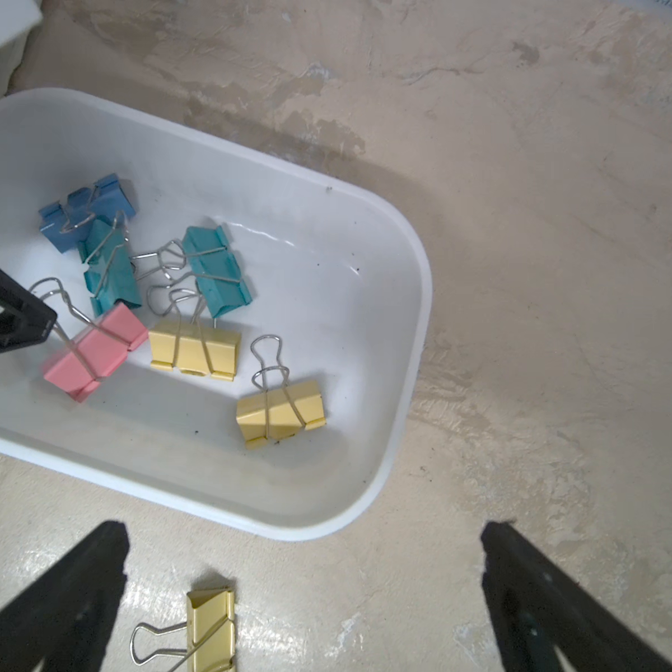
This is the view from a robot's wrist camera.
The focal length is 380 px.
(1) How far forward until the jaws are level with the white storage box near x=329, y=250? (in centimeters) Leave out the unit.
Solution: 18.7
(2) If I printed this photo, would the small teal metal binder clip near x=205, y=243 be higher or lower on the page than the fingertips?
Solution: higher
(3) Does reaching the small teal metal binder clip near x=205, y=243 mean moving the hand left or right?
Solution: left
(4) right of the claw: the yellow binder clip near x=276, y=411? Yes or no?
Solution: no
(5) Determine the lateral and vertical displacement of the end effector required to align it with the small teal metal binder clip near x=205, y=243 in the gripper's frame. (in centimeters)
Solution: 6.8 to the left and 2.5 up
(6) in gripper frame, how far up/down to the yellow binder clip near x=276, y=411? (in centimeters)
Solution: 5.0 down
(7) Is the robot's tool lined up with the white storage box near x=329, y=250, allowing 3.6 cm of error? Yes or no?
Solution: yes
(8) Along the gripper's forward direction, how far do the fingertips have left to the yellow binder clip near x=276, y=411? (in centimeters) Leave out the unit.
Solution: 11.7
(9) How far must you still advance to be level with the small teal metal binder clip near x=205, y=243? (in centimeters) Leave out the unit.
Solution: 18.5
